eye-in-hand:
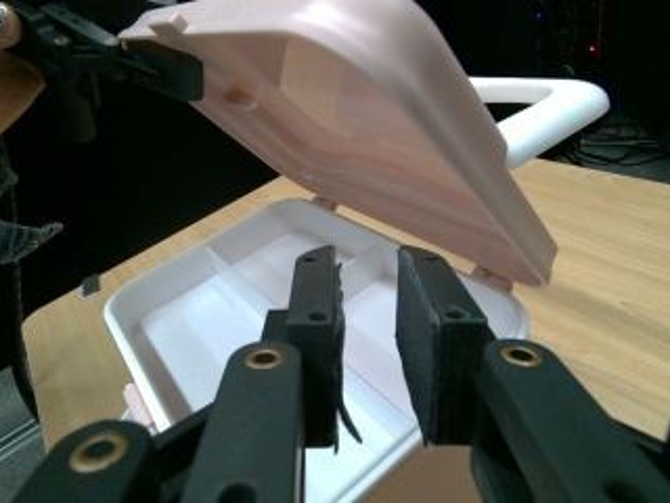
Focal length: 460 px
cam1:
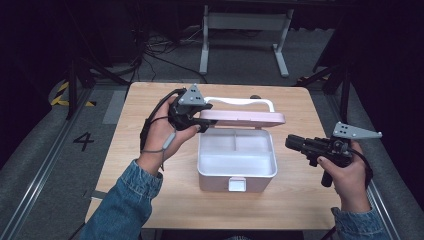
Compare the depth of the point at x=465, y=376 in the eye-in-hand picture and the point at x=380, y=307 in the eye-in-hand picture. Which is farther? The point at x=380, y=307 in the eye-in-hand picture.
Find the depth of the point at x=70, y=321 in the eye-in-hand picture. 52.0 cm.
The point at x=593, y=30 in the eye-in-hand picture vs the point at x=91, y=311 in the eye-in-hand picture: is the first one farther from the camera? Yes.
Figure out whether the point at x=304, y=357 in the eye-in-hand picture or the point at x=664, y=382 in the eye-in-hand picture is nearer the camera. The point at x=304, y=357 in the eye-in-hand picture.
